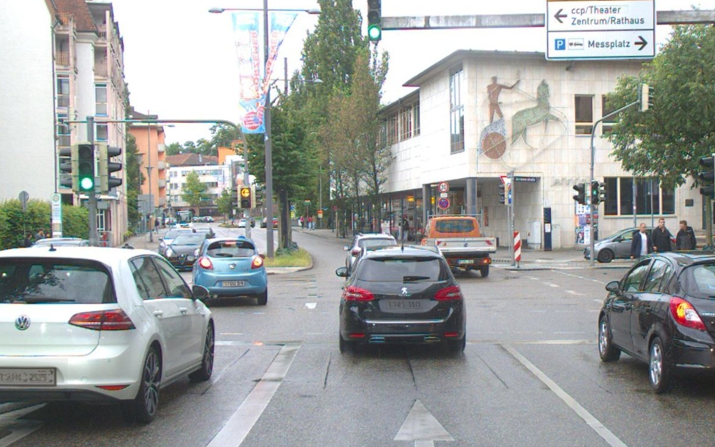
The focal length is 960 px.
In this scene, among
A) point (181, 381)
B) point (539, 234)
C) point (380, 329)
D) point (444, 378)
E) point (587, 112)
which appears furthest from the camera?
point (587, 112)

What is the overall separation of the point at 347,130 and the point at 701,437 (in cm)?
6898

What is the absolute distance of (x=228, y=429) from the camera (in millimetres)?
8236

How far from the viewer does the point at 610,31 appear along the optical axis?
58.8ft

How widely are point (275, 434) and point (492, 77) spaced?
144 feet

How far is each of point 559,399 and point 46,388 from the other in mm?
4767

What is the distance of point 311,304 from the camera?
22540 mm

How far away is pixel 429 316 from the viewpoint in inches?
494

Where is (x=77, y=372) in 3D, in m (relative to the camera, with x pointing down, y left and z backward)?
(1.12, 2.18, -7.75)

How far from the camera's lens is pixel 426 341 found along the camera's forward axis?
12367 mm

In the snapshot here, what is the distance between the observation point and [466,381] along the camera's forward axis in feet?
35.3

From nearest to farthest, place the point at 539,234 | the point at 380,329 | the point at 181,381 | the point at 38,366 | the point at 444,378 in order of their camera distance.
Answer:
the point at 38,366, the point at 181,381, the point at 444,378, the point at 380,329, the point at 539,234

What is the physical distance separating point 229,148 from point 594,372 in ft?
112

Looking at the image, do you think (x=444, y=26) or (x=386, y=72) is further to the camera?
(x=386, y=72)

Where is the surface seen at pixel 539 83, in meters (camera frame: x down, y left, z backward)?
(-7.09, -9.69, -50.59)

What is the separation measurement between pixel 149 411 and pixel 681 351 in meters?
5.02

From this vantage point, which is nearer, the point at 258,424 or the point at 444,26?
the point at 258,424

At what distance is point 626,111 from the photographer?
119 ft

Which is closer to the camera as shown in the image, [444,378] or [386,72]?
[444,378]

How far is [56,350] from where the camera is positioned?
783 cm

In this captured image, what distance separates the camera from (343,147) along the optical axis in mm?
76345

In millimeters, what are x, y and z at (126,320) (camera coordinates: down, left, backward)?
(750, 1862, -8005)

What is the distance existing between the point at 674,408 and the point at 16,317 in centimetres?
601
